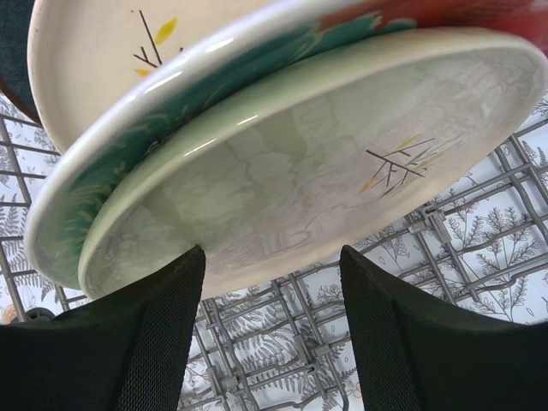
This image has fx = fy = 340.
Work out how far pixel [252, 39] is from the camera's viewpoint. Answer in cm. 6.4 centimeters
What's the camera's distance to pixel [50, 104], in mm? 136 millimeters
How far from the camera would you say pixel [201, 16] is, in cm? 13.0 centimeters
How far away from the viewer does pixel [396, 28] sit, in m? 0.076 meters
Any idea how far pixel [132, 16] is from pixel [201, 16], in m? 0.025 meters
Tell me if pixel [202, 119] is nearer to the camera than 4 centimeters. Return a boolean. false
